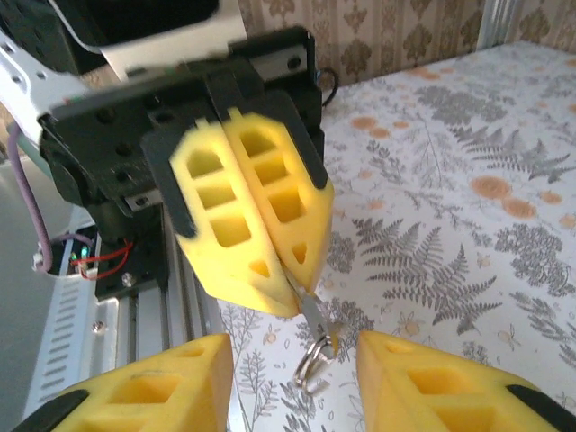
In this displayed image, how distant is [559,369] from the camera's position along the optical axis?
0.24 m

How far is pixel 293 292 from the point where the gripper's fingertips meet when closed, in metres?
0.02

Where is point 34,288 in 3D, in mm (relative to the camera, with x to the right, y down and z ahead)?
(-273, 78, 371)

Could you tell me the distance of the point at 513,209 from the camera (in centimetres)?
36.3

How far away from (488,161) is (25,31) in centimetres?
46.0

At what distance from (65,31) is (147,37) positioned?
0.11 metres

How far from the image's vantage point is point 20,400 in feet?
0.92

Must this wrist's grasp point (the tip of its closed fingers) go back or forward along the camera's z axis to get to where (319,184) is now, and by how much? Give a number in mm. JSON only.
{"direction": "forward", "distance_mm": 18}

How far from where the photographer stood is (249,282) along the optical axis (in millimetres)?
101

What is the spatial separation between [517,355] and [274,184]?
0.818 feet

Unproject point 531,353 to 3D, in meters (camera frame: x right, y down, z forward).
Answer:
(0.176, 0.100, 0.254)

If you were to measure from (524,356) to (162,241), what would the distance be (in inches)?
13.69

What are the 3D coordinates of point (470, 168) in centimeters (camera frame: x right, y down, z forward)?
(21.8, -5.7, 42.3)

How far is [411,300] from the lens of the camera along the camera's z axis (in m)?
0.30

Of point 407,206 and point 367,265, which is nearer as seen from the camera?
point 367,265

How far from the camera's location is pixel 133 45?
0.12m

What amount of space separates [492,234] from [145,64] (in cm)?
33.8

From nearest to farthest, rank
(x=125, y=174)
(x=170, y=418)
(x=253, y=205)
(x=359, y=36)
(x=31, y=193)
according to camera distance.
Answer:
(x=170, y=418) → (x=253, y=205) → (x=125, y=174) → (x=31, y=193) → (x=359, y=36)

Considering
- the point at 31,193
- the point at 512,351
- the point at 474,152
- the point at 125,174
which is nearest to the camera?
the point at 125,174

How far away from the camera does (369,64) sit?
0.73 meters

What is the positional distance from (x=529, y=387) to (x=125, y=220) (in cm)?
37.8

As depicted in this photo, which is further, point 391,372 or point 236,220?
point 236,220

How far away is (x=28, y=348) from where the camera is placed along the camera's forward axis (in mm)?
315

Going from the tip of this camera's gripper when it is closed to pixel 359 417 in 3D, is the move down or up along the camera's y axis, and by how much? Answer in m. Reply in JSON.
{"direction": "down", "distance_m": 0.102}

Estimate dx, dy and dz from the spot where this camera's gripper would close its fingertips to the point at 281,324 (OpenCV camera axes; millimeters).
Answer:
(-9, 57, 206)

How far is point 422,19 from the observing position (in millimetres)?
710

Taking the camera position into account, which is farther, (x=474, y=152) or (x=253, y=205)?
(x=474, y=152)
